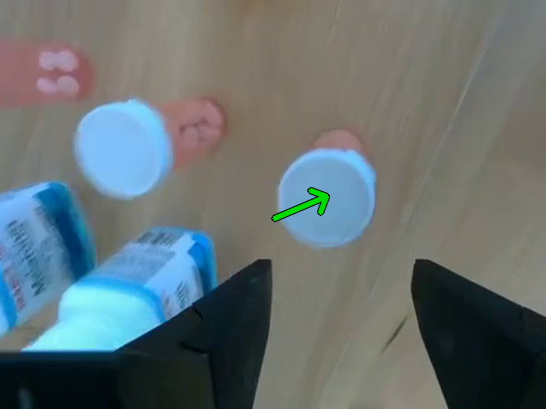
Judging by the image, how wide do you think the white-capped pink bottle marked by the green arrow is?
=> 3.0 cm.
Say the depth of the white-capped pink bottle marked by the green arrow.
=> 10.5 cm.
